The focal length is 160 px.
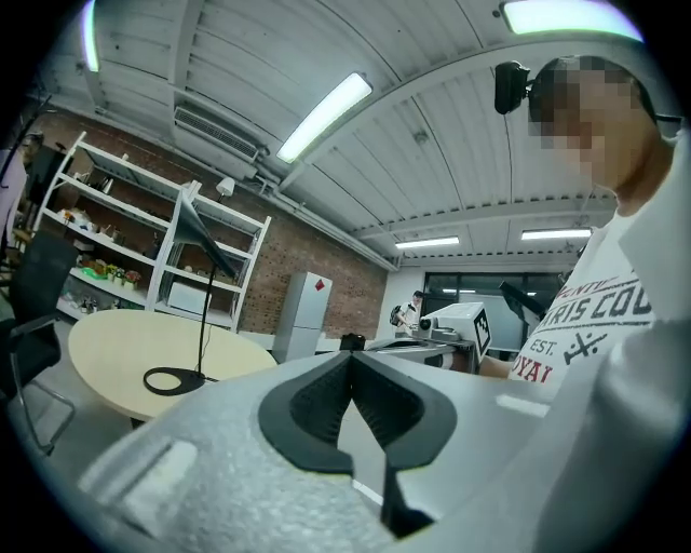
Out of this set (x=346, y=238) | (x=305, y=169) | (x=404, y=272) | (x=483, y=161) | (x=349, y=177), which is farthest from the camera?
(x=404, y=272)

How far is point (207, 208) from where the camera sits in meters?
1.560

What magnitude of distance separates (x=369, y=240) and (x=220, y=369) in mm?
3647

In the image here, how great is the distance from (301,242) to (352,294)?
1.659 metres

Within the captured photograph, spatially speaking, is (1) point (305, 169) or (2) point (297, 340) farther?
(2) point (297, 340)

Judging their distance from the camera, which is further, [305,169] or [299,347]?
[299,347]

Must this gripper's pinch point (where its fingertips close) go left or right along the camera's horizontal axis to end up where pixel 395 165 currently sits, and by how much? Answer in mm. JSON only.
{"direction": "right", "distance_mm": 565}

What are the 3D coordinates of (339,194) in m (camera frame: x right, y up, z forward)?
(-0.114, 1.254, 2.469)

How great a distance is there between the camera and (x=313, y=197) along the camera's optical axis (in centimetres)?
268.4

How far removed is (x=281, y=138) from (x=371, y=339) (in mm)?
4600

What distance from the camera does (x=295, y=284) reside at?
246.8cm

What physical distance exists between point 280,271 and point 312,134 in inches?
79.26

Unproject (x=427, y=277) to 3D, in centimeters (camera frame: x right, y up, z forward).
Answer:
(215.7, -11.1, 411.8)

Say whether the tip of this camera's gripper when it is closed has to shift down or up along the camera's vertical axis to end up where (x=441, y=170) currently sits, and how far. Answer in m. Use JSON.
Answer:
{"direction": "up", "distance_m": 1.218}

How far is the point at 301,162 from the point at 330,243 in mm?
1783

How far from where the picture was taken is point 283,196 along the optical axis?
7.160 ft

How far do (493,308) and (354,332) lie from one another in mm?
3240

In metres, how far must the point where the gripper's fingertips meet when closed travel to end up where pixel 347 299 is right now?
3.542

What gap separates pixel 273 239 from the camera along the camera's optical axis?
2.494m

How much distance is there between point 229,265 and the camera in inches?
18.11

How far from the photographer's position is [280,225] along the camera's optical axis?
256.3 centimetres

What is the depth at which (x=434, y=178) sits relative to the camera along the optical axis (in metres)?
1.660

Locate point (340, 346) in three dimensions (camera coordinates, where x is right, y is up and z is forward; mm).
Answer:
(-134, -1633, 3442)

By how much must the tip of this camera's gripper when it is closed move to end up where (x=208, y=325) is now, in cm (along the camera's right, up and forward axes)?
(-93.8, -30.4, 77.1)

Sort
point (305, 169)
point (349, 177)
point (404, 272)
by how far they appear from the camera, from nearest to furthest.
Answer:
point (305, 169) → point (349, 177) → point (404, 272)

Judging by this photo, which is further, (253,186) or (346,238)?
(346,238)

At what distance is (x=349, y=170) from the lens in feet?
6.281
